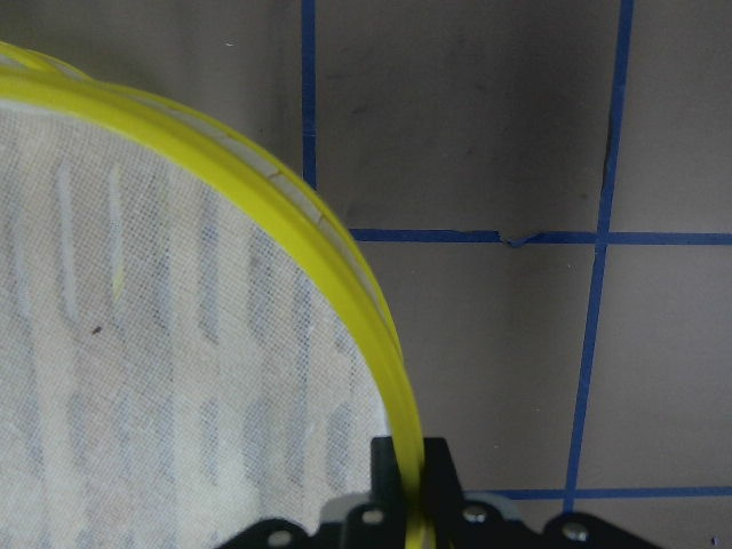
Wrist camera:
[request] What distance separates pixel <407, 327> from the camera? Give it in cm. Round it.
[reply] 44 centimeters or so.
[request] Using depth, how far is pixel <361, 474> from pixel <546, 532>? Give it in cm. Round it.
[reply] They're about 8 centimeters apart.
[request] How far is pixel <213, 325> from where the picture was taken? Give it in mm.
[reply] Estimated at 176 millimeters.
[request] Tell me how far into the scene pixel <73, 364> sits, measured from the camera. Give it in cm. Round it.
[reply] Around 23 centimeters.
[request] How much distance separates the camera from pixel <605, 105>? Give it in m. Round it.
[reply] Around 0.41 meters.
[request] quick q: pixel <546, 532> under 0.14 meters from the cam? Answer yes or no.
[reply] yes
